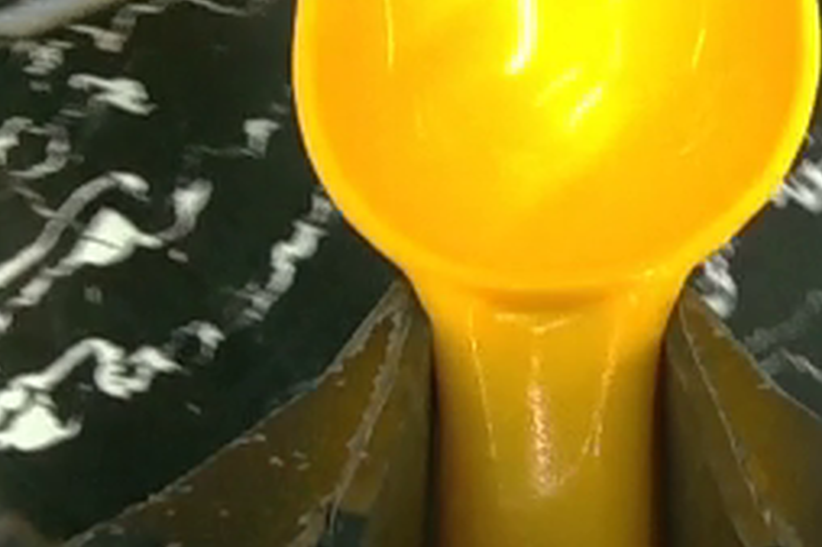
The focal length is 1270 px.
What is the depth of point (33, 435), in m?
0.389
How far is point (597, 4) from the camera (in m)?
0.160
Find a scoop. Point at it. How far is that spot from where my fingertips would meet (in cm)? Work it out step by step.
Where the fingertips would meet: at (547, 312), depth: about 14.9 cm
Scoop: at (555, 59), depth: about 15.8 cm
Ahead = object depth - fingertip depth = 15.8 - 14.9 = 0.9 cm
Right of the fingertips: about 0.1 cm
Down from the fingertips: about -3.0 cm
Distance = sqrt(ahead^2 + right^2 + down^2) = sqrt(0.9^2 + 0.1^2 + (-3.0)^2) = 3.1 cm
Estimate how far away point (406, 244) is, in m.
0.128
